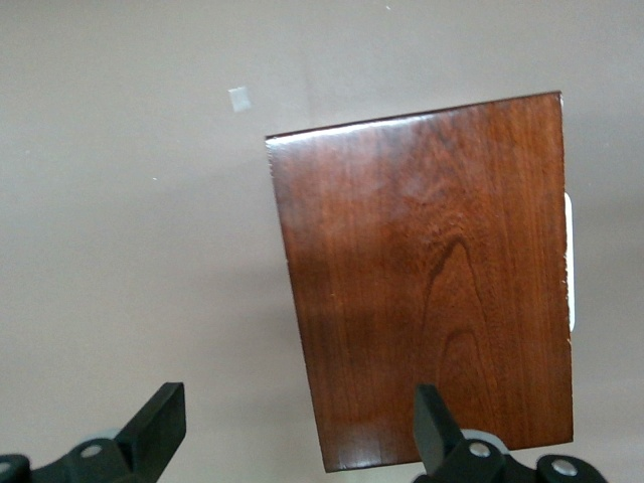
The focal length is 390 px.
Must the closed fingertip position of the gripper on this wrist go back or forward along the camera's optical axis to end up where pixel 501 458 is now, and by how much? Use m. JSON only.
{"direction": "back", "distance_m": 0.064}

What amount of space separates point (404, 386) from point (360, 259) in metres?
0.136

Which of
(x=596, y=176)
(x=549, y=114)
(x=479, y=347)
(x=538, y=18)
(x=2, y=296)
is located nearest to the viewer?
(x=549, y=114)

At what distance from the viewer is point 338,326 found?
369 millimetres

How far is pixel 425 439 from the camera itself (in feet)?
0.434

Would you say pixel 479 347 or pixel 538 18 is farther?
pixel 538 18

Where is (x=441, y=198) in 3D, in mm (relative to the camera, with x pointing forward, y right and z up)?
(343, 102, 42)

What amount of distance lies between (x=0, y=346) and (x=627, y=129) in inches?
38.31

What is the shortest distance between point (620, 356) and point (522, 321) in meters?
0.355

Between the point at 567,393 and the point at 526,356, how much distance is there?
5.8 cm

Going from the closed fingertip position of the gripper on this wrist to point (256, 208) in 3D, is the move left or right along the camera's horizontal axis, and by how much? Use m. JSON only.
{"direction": "left", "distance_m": 0.088}

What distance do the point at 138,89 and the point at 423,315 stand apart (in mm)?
472

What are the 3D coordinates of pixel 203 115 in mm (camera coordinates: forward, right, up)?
(532, -166, 179)

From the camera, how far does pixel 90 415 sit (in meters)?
0.628

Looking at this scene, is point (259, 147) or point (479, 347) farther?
point (259, 147)

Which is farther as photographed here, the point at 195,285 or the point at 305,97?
the point at 195,285

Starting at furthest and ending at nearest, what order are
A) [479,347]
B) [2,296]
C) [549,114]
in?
1. [2,296]
2. [479,347]
3. [549,114]

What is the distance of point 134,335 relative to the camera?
59.9 cm

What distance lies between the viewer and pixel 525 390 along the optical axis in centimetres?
37.8

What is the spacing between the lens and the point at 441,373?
0.376 meters

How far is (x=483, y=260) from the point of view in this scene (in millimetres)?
353

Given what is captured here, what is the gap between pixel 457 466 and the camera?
9.7 cm

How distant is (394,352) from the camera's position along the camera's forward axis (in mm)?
373

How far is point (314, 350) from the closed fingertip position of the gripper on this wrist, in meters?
0.214

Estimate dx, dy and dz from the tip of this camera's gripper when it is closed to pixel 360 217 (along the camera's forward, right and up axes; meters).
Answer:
(0.184, 0.042, 0.087)

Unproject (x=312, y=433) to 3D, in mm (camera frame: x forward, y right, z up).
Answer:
(622, -20, -300)

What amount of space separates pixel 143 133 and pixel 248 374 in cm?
38.7
